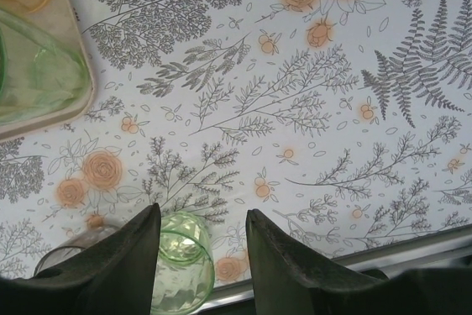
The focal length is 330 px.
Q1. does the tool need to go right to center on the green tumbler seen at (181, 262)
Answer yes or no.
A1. no

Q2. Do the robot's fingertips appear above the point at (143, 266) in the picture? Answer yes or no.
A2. Yes.

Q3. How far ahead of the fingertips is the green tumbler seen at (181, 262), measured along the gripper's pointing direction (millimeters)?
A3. 64 millimeters along the approach axis.

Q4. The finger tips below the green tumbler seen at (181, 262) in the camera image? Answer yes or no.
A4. No.

